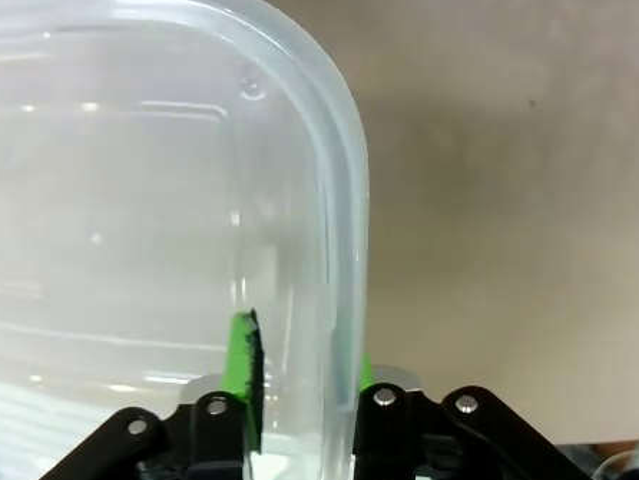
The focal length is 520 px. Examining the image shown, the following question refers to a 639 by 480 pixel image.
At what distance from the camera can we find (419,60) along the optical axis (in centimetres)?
16.6

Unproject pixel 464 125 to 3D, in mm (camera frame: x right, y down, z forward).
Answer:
(52, -40, 176)

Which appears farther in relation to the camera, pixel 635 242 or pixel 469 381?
pixel 469 381

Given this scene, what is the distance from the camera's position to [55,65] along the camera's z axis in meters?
0.16

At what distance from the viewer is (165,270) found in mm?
201

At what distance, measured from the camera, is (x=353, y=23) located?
161mm

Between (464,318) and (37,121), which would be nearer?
(37,121)

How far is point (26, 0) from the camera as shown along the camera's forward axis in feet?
0.51

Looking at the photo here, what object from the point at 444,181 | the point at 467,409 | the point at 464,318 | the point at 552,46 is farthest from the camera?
the point at 464,318

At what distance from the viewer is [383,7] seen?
0.16m

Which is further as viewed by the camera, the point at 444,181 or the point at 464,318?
the point at 464,318

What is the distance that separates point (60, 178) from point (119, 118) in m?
0.04

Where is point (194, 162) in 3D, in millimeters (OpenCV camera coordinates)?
(-45, -28, 181)

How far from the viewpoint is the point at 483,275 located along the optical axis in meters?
0.20

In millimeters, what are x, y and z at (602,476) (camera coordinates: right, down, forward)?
(921, 758, 1384)

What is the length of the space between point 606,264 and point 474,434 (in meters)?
0.14

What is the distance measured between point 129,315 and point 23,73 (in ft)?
0.36

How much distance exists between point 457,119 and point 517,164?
0.03m

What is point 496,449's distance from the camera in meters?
0.09

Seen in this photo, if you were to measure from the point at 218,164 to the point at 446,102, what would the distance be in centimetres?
8.3

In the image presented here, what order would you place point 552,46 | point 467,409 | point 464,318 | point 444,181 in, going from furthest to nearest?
1. point 464,318
2. point 444,181
3. point 552,46
4. point 467,409

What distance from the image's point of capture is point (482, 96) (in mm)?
170

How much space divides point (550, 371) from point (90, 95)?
0.23 m
